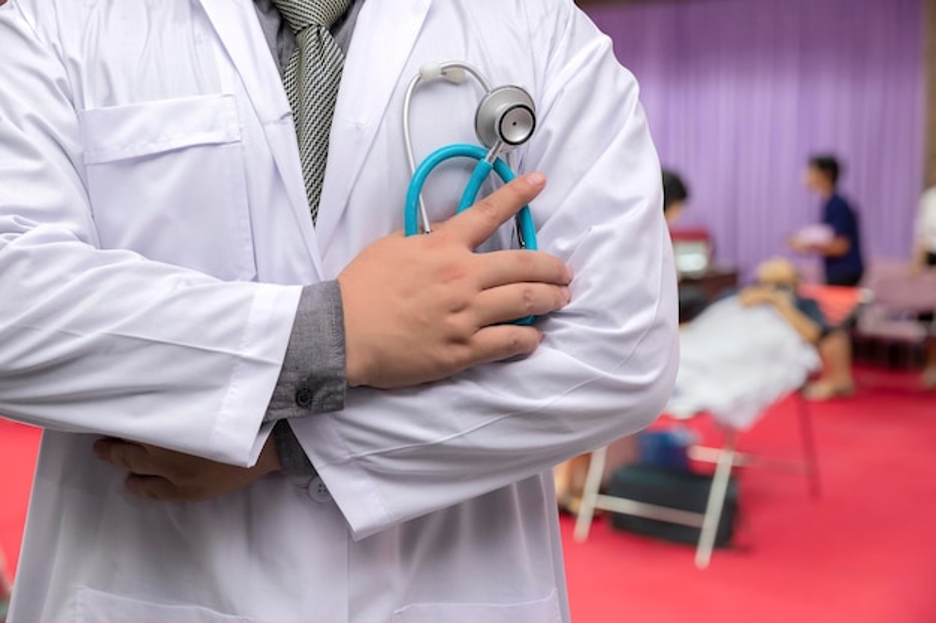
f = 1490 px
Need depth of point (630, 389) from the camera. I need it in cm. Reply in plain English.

The range from the camera to point (630, 389) is 145 cm.

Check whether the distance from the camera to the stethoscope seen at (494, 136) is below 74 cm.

no

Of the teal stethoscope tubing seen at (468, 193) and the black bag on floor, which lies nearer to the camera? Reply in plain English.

The nearer to the camera, of the teal stethoscope tubing seen at (468, 193) and the black bag on floor, is the teal stethoscope tubing.

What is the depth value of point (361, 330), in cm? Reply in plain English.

Point (361, 330) has a depth from the camera of 138 cm.

